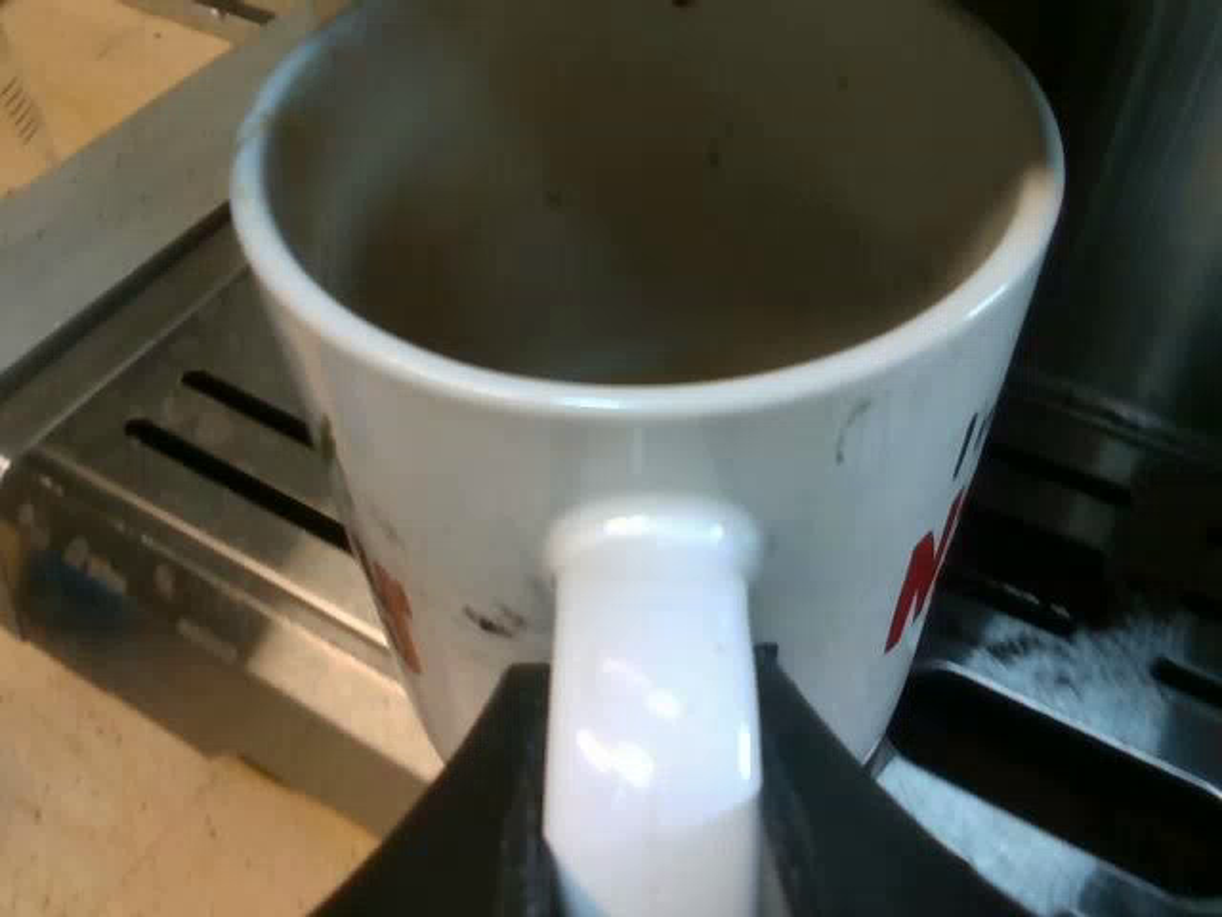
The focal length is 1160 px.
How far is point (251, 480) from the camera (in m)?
0.227
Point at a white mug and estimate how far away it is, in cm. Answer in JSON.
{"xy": [646, 287], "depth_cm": 17.6}
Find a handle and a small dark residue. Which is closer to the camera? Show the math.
Handle: pixel (652, 784), depth ≈ 8.4 cm
Small dark residue: pixel (506, 621), depth ≈ 12.1 cm
Depths: 8.4 < 12.1
Closer: handle
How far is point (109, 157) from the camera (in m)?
0.304
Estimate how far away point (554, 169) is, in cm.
16.2
